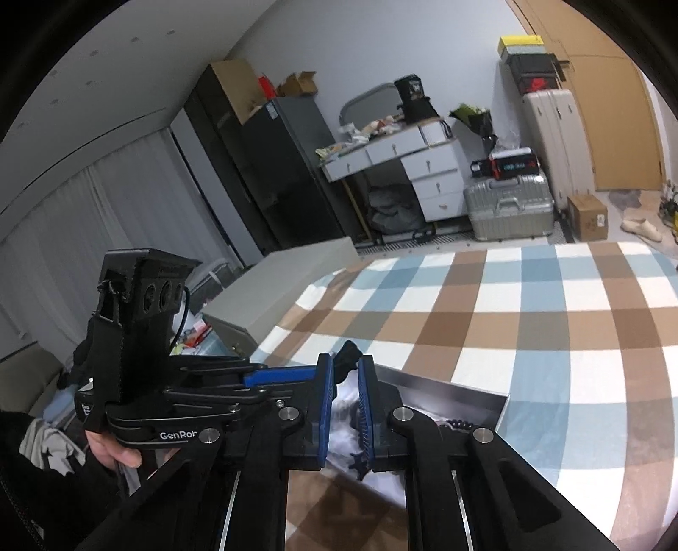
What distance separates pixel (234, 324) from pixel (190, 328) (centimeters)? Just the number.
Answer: 76
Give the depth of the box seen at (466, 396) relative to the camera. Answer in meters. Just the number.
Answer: 0.17
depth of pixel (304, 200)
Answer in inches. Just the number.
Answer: 81
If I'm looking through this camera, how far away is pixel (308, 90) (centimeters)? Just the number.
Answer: 172
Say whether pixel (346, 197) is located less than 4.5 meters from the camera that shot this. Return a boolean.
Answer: True
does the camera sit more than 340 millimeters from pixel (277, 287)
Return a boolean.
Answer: True
